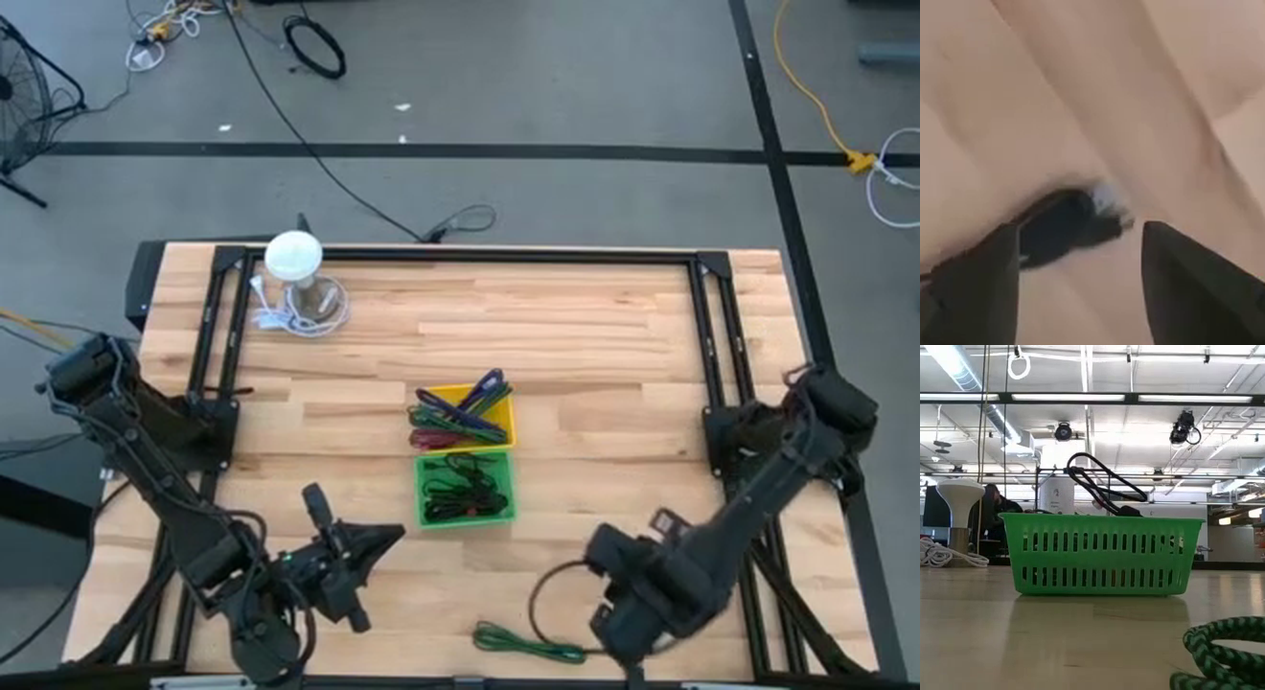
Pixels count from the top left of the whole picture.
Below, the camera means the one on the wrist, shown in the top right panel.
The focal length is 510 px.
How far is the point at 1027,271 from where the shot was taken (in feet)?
0.762

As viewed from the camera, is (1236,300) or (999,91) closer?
(1236,300)

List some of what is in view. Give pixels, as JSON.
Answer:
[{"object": "black cable", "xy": [1065, 225]}]

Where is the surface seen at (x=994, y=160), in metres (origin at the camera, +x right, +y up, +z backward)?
(-0.042, 0.005, -0.214)

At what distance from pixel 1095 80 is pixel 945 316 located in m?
0.159

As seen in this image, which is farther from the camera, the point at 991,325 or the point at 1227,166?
the point at 1227,166

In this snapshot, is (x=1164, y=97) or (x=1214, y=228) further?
(x=1214, y=228)

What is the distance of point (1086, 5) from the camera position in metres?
0.201

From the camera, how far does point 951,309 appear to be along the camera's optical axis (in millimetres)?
65

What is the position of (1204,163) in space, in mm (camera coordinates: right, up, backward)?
(48, 4, -230)

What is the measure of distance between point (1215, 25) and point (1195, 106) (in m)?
0.033

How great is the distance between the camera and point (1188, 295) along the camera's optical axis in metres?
0.084

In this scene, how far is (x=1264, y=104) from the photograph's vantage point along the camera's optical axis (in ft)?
0.741

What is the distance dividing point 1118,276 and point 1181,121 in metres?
0.077

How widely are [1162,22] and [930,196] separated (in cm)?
12.1

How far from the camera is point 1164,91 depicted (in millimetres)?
217

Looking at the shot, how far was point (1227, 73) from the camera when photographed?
0.718 ft

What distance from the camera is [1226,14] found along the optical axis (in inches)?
8.33
